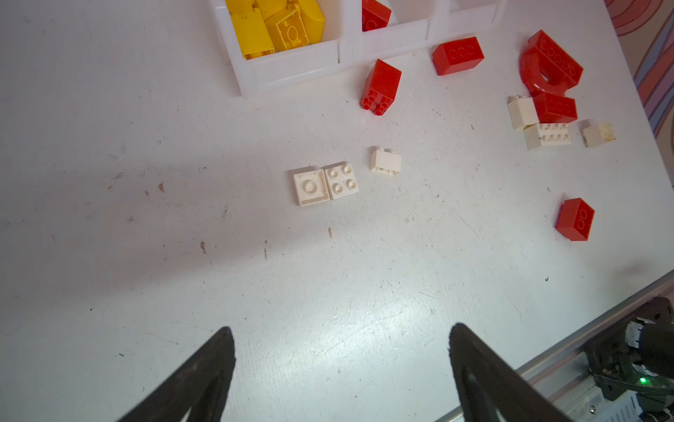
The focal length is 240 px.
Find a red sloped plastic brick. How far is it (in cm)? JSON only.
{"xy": [457, 56], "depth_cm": 31.3}
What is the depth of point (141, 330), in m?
0.201
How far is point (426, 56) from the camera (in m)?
0.328
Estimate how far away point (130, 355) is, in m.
0.197
